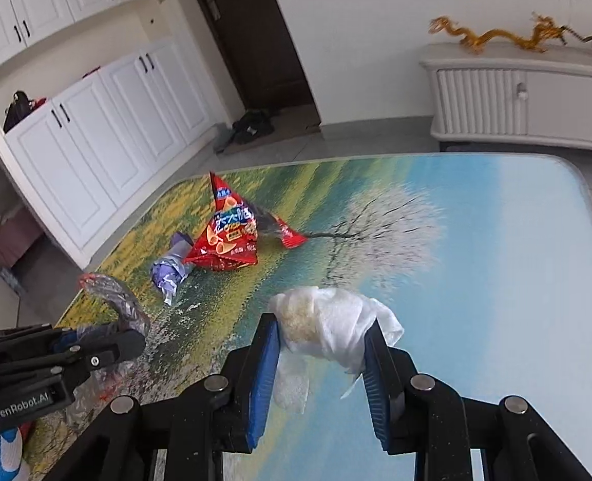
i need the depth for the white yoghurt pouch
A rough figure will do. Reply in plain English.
I don't see any white yoghurt pouch in this image.
What depth would a depth sensor at the camera report for the tissue? A rough figure will do. Reply in plain English.
11 cm or so.
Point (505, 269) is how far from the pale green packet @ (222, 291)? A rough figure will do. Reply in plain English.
I can't answer that: there isn't a pale green packet in the photo.
